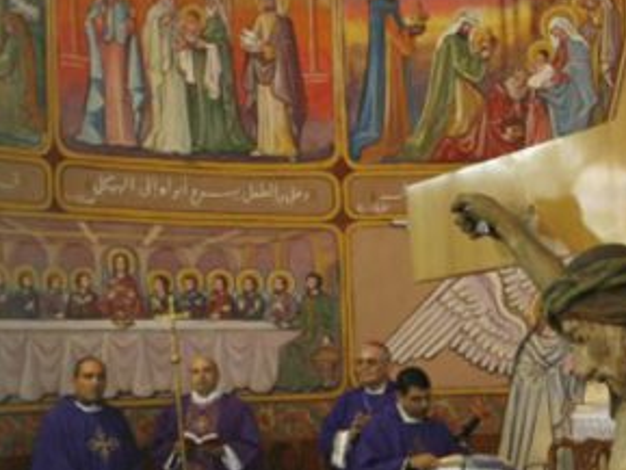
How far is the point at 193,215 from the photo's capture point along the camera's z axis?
1025 centimetres

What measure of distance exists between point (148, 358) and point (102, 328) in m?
0.45

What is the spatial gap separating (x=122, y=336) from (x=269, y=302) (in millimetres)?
1359

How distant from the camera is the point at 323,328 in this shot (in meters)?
10.6

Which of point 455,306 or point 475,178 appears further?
point 455,306

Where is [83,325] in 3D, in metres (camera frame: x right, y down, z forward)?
(-1.73, 0.69, 9.50)

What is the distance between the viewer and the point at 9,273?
9.10m

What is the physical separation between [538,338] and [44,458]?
4109 millimetres

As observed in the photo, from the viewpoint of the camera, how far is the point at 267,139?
10.7 m

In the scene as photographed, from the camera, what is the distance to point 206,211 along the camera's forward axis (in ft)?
33.8

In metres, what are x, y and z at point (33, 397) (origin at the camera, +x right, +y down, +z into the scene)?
(-2.02, 1.18, 9.09)

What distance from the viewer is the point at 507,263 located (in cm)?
235

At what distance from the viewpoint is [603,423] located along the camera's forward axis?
935 cm

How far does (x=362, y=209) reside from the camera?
10769mm

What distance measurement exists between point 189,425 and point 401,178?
119 inches

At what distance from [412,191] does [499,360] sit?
7.88 meters

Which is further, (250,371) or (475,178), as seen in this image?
(250,371)

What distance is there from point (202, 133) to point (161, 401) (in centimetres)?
225

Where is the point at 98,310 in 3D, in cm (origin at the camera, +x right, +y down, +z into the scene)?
(-164, 58, 963)

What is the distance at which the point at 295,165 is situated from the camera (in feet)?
35.1
